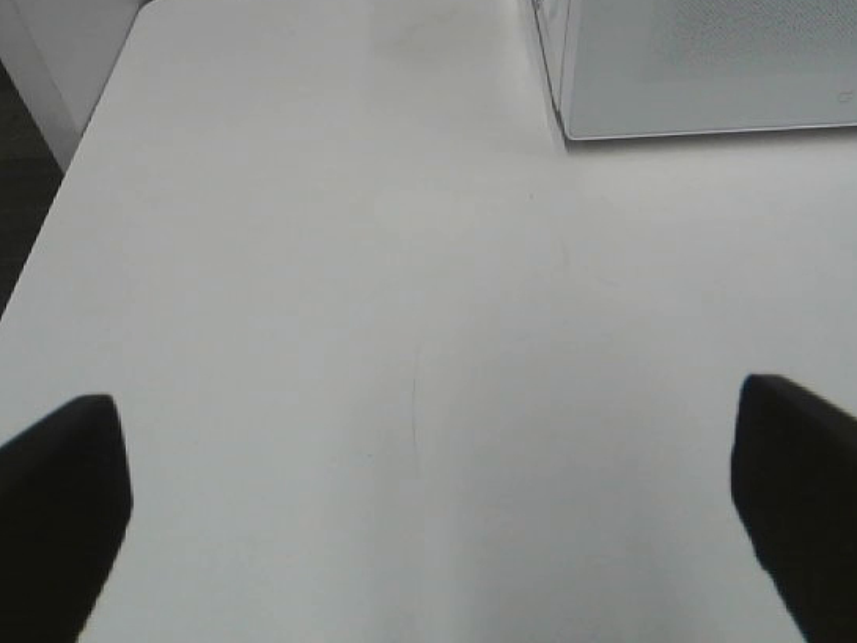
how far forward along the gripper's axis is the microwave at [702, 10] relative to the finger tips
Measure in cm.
38.4 centimeters
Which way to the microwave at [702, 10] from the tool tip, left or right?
right
